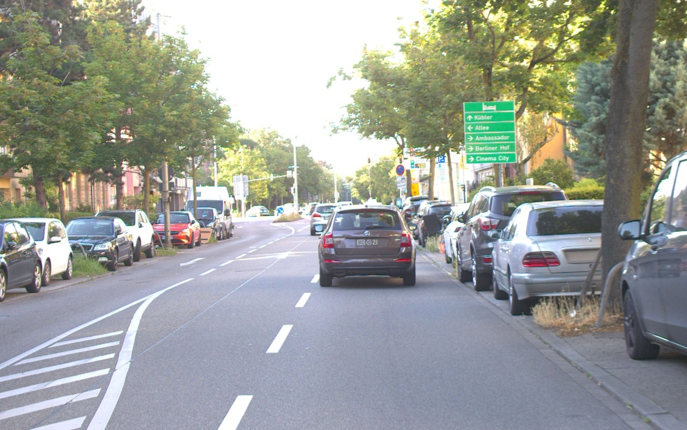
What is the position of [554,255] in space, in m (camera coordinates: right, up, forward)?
(2.52, -0.48, 15.93)

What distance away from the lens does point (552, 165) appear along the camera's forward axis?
67.7 meters

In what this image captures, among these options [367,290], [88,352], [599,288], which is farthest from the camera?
[367,290]

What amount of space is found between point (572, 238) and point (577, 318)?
148 centimetres

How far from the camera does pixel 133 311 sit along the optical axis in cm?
1971

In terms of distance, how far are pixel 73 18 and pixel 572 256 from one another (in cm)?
4650

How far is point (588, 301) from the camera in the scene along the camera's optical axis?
1543 cm

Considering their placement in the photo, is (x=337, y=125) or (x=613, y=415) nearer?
(x=613, y=415)

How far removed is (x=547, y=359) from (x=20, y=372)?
16.4 feet

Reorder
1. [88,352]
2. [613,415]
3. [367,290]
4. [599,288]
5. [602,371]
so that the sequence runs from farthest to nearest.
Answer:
[367,290], [599,288], [88,352], [602,371], [613,415]

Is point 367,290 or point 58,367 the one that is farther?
point 367,290

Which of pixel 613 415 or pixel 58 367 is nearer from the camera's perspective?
pixel 613 415

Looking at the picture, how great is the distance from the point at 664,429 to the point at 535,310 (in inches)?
315

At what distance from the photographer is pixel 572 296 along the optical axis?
1586 centimetres

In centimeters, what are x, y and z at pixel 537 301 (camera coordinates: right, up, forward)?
(241, -106, 1654)

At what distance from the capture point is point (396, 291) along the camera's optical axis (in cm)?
2200

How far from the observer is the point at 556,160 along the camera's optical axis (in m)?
73.1

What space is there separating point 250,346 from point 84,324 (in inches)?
194

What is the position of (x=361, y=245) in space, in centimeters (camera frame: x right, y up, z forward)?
(30, -50, 2258)

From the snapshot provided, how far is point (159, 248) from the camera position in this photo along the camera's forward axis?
43.6 metres

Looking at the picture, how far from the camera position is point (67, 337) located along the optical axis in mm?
16135

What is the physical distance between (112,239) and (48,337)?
19764 millimetres

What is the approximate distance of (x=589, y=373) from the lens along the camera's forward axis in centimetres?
1150
